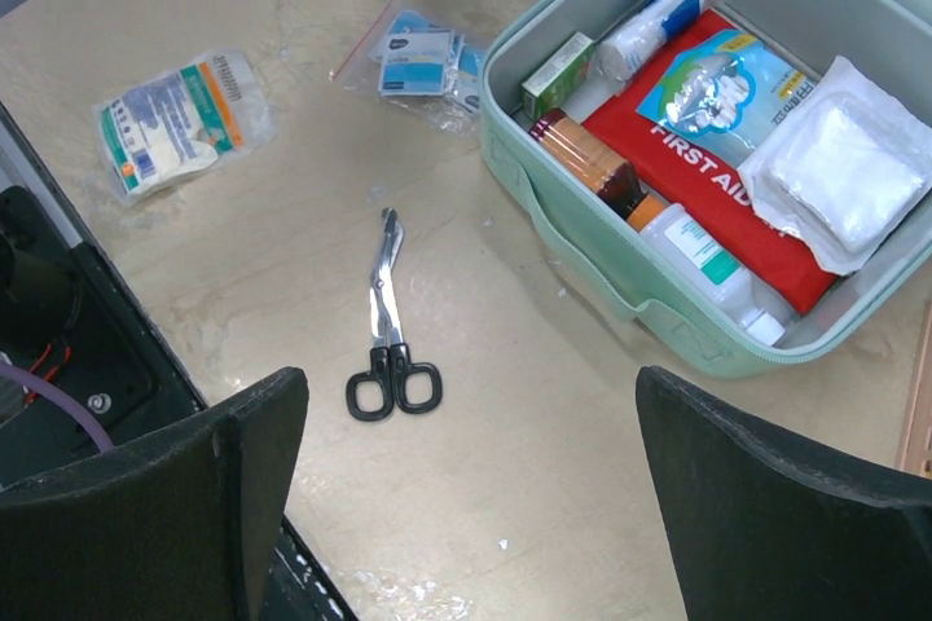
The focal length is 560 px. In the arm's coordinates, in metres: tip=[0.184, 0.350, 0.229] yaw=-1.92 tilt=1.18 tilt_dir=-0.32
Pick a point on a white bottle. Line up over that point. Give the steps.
White bottle: pixel (665, 227)
Going straight down, the gripper lands at: (499, 437)
Gap right in the picture ≈ 0.102 m
Gap up in the picture ≈ 0.118 m
Picture right, in the arm's axes = (cos(yaw), sin(yaw)) = (cos(-1.92), sin(-1.92)) = (-0.342, -0.940)
Picture up, in the arm's axes = (-sin(yaw), cos(yaw)) = (0.940, -0.342)
Move = gap right · picture right + gap up · picture up = 0.102 · (-0.342, -0.940) + 0.118 · (0.940, -0.342) = (0.076, -0.136) m
New position = tip + move = (0.184, 0.350) + (0.076, -0.136) = (0.260, 0.214) m
Length of the move = √(0.076² + (-0.136)²) = 0.156 m
Lined up to begin with (within 0.02 m)? 0.156 ≥ 0.02, so no
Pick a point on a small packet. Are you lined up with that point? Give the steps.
Small packet: pixel (189, 119)
Going straight down, the gripper lands at: (499, 437)
Gap right in the picture ≈ -0.229 m
Gap up in the picture ≈ 0.235 m
Picture right, in the arm's axes = (cos(yaw), sin(yaw)) = (cos(-1.92), sin(-1.92)) = (-0.342, -0.940)
Picture up, in the arm's axes = (-sin(yaw), cos(yaw)) = (0.940, -0.342)
Move = gap right · picture right + gap up · picture up = -0.229 · (-0.342, -0.940) + 0.235 · (0.940, -0.342) = (0.299, 0.135) m
New position = tip + move = (0.184, 0.350) + (0.299, 0.135) = (0.483, 0.485) m
Length of the move = √(0.299² + 0.135²) = 0.328 m
Lined up (within 0.02 m)? 0.328 ≥ 0.02, so no
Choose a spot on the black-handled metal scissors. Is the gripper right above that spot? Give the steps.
Black-handled metal scissors: pixel (395, 368)
Going straight down, the gripper lands at: (499, 437)
Gap right in the picture ≈ -0.068 m
Gap up in the picture ≈ 0.046 m
Picture right, in the arm's axes = (cos(yaw), sin(yaw)) = (cos(-1.92), sin(-1.92)) = (-0.342, -0.940)
Picture up, in the arm's axes = (-sin(yaw), cos(yaw)) = (0.940, -0.342)
Move = gap right · picture right + gap up · picture up = -0.068 · (-0.342, -0.940) + 0.046 · (0.940, -0.342) = (0.066, 0.048) m
New position = tip + move = (0.184, 0.350) + (0.066, 0.048) = (0.250, 0.398) m
Length of the move = √(0.066² + 0.048²) = 0.082 m
Lined up (within 0.02 m)? 0.082 ≥ 0.02, so no
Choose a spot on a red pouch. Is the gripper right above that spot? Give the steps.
Red pouch: pixel (697, 181)
Going straight down, the gripper lands at: (499, 437)
Gap right in the picture ≈ 0.133 m
Gap up in the picture ≈ 0.162 m
Picture right, in the arm's axes = (cos(yaw), sin(yaw)) = (cos(-1.92), sin(-1.92)) = (-0.342, -0.940)
Picture up, in the arm's axes = (-sin(yaw), cos(yaw)) = (0.940, -0.342)
Move = gap right · picture right + gap up · picture up = 0.133 · (-0.342, -0.940) + 0.162 · (0.940, -0.342) = (0.107, -0.180) m
New position = tip + move = (0.184, 0.350) + (0.107, -0.180) = (0.291, 0.170) m
Length of the move = √(0.107² + (-0.180)²) = 0.209 m
Lined up (within 0.02 m)? 0.209 ≥ 0.02, so no
